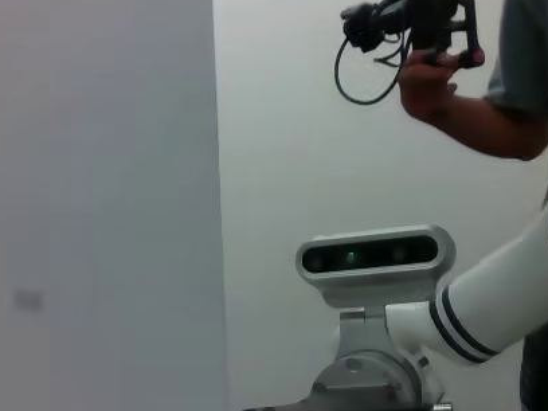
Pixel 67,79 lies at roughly 88.2 cm from the camera.
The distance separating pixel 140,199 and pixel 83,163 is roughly 7.3 cm.
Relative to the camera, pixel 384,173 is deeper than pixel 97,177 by 128.0 cm.
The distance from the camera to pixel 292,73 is 239.6 cm.
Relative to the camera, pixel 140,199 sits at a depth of 87.4 cm.
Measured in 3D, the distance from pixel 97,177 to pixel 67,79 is 11.3 cm.
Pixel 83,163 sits 87.2 cm from the camera.
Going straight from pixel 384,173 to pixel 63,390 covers 142.6 cm.
